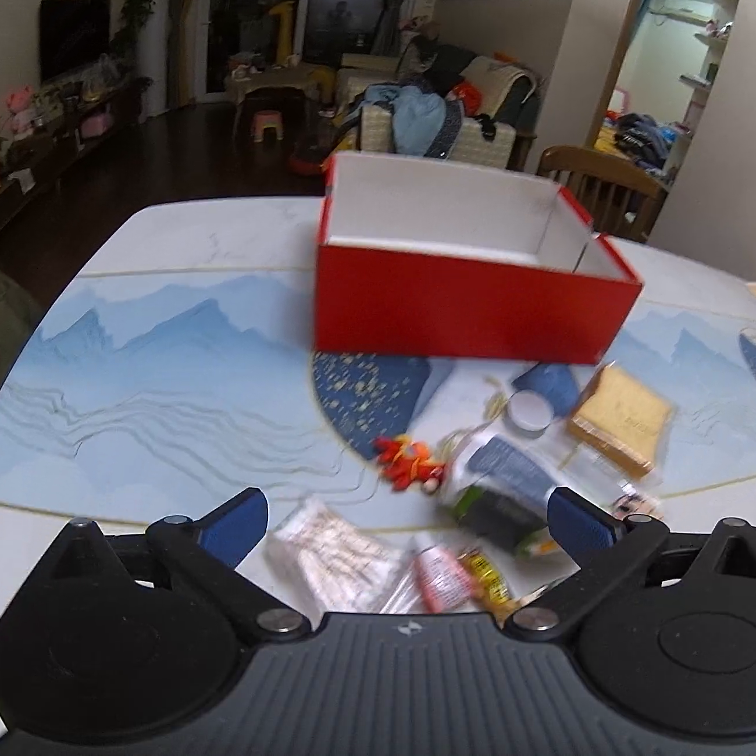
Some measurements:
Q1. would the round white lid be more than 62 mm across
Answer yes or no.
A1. No.

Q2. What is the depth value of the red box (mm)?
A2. 326

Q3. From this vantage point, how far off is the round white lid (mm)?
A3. 343

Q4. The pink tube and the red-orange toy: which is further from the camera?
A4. red-orange toy

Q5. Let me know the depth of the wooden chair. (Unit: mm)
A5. 1058

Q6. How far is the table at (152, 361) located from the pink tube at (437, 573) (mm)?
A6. 287

